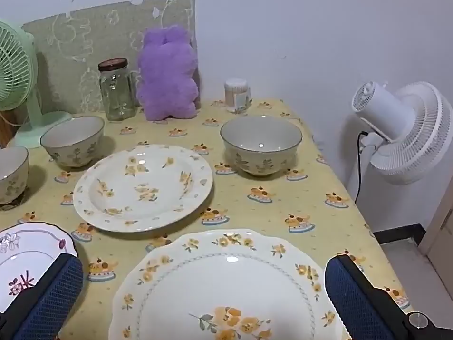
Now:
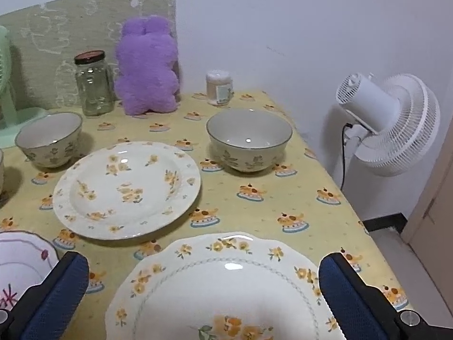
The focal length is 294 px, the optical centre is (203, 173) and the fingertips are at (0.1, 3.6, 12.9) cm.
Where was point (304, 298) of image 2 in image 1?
[303, 293]
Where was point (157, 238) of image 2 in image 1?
[169, 233]
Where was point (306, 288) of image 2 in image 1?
[305, 284]
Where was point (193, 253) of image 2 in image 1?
[199, 247]
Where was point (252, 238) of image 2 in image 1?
[256, 235]
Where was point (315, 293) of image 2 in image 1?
[314, 289]
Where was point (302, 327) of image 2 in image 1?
[299, 321]
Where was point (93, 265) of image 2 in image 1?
[106, 257]
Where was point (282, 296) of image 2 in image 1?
[282, 290]
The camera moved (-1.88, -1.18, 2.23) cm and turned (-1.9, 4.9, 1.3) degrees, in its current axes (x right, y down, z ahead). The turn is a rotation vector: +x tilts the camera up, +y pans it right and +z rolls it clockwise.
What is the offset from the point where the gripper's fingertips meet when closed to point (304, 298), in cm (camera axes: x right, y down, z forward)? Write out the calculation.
In image 1: (303, 293)
Lens distortion: large, but it mostly cancels out here
With the camera's turn undone = (303, 293) rotated by (1.9, -4.9, -1.3) degrees = (277, 277)
Parallax in x = 277 - 304 = -27 px
Pixels from centre = 277 - 203 = 74 px
Depth = (focal length × move right - pixels from centre × move ahead) / parallax = (294 × (-1.88) - 74 × 2.23) / (-27) = (-552.72 - 165.02) / (-27) = -717.74 / (-27) = 26.6 cm
Right of the camera ≈ 10.3 cm
Down from the camera ≈ 12.6 cm
Offset = (right, down, depth) - fingertips = (10.3, 12.6, 26.6) - (0.1, 3.6, 12.9) = (10.2, 9.0, 13.7) cm
Between the fingers? no
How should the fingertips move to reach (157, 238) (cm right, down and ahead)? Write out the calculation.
In image 1: (169, 233)
Lens distortion: small
With the camera's turn undone = (169, 233) rotated by (1.9, -4.9, -1.3) degrees = (145, 225)
Parallax in y = 225 - 238 = -13 px
Pixels from centre = 225 - 173 = 52 px
Depth = (focal length × move down - pixels from centre × move ahead) / parallax = (294 × (-1.18) - 52 × 2.23) / (-13) = (-346.92 - 115.96) / (-13) = -462.88 / (-13) = 35.6 cm
Right of the camera ≈ -5.7 cm
Down from the camera ≈ 8.1 cm
Offset = (right, down, depth) - fingertips = (-5.7, 8.1, 35.6) - (0.1, 3.6, 12.9) = (-5.8, 4.5, 22.7) cm
Between the fingers? no
